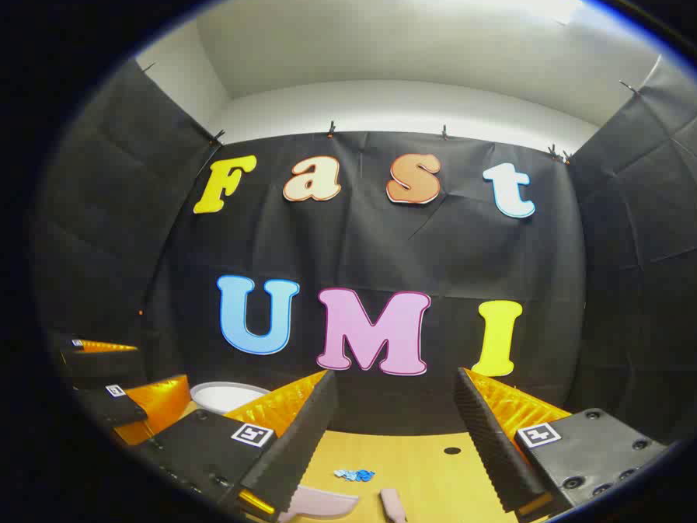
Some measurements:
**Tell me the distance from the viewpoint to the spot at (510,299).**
Roughly 0.626 metres.

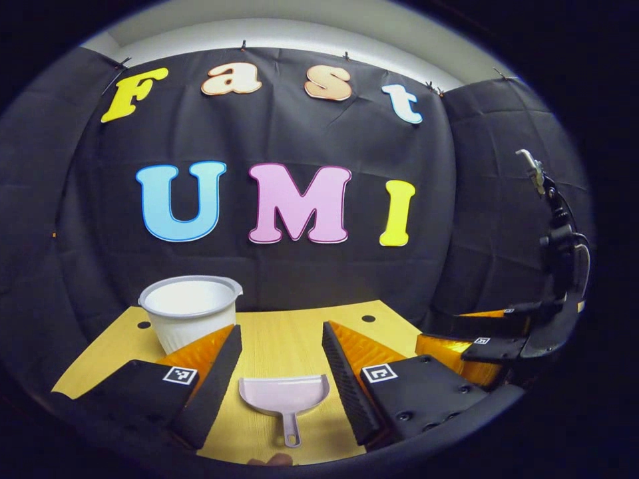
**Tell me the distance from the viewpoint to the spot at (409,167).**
Roughly 0.553 metres.

